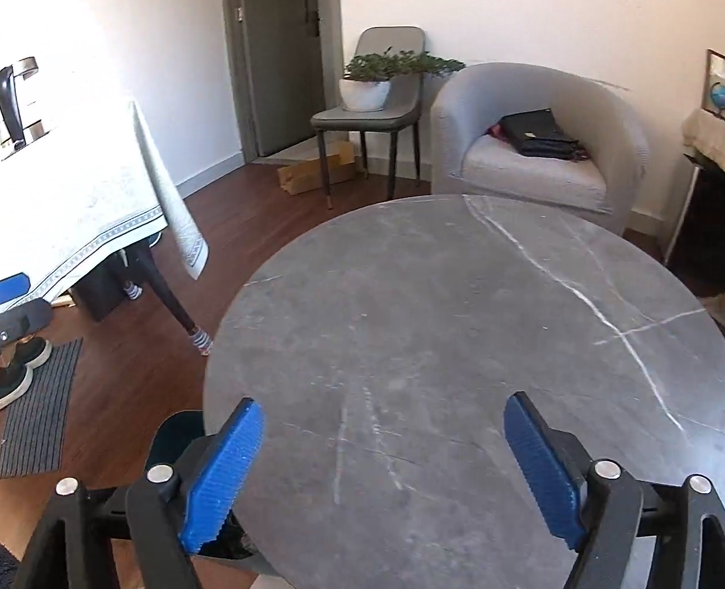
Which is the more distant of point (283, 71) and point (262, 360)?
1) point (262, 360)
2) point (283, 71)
2
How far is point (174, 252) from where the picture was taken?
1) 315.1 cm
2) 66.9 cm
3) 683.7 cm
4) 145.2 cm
4
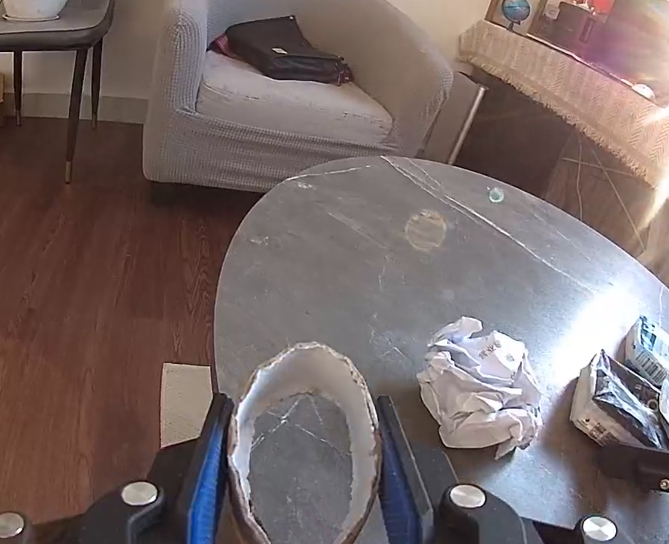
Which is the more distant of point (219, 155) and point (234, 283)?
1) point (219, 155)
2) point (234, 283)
1
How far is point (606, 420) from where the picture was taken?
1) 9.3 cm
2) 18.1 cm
2
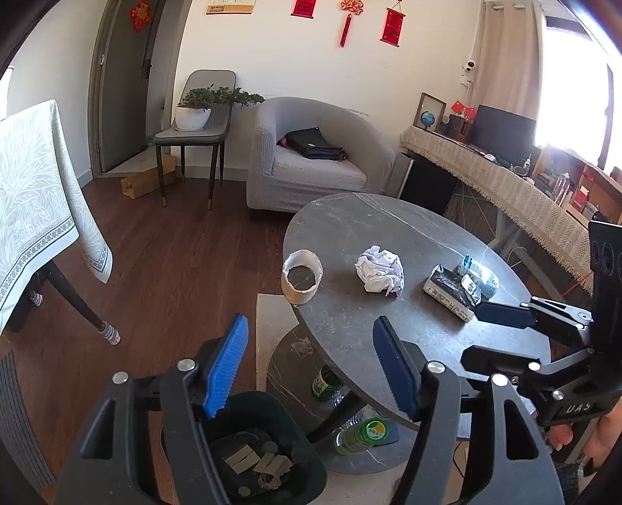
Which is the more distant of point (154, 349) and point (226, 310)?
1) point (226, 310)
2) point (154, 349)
1
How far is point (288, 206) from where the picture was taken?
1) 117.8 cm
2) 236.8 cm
1
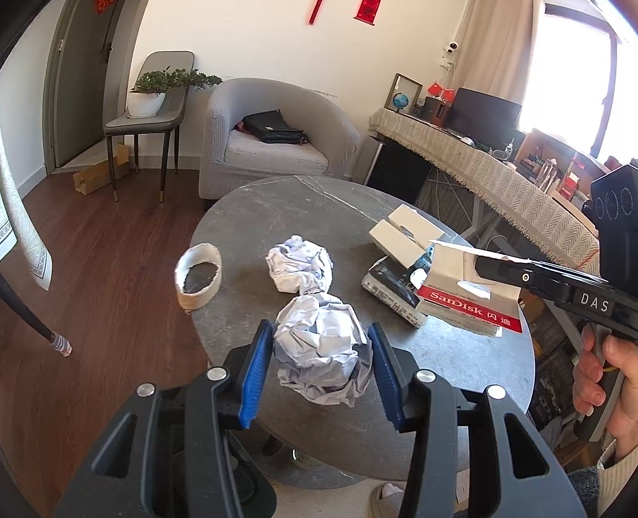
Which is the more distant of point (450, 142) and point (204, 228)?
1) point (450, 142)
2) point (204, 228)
1
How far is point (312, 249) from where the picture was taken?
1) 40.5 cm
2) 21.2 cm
2
